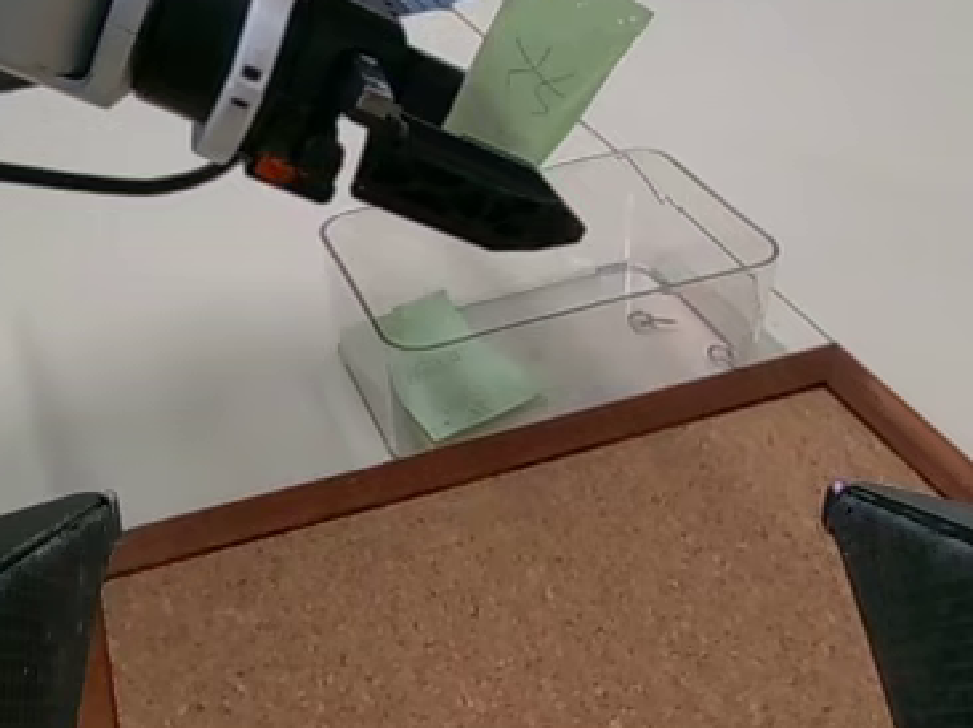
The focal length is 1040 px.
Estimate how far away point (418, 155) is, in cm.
30.3
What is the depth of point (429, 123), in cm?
33.8
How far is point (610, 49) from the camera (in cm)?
31.5
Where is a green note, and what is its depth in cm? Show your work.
Pixel: (546, 54)
Endpoints: (484, 34), (596, 94)
Size in the image = √((596 - 484)² + (94 - 34)²) = 127 px
Actual size ≈ 4.0 cm
Depth = focal length · actual size / size in the image = 1040 · 4.0 / 127 = 32.8 cm
